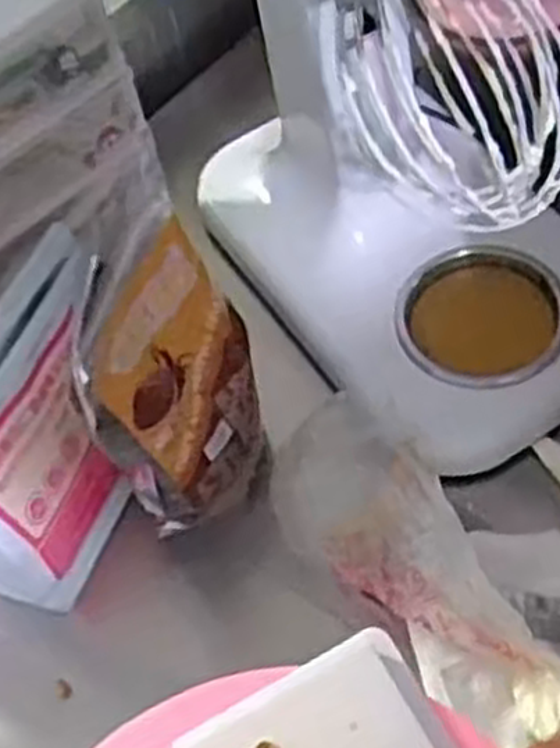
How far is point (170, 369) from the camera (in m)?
0.662
